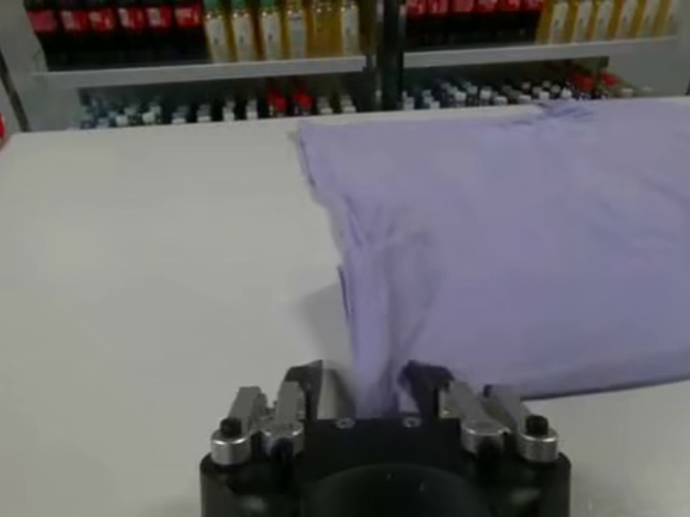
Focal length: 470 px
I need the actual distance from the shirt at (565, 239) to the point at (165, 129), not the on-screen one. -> 0.455 metres
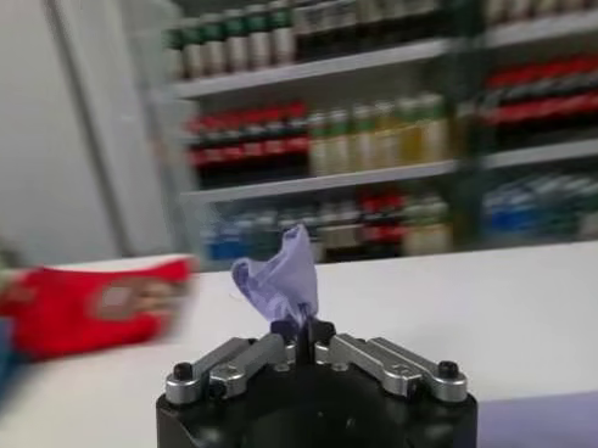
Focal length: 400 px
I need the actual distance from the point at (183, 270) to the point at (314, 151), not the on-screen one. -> 0.819 metres
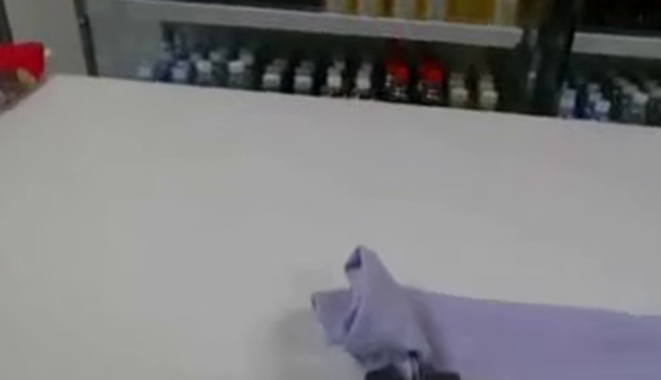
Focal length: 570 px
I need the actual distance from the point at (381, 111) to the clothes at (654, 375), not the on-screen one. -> 0.325 metres
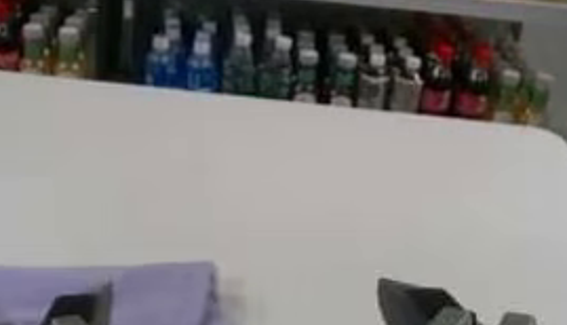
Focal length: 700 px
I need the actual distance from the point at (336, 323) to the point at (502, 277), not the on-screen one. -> 0.119 metres
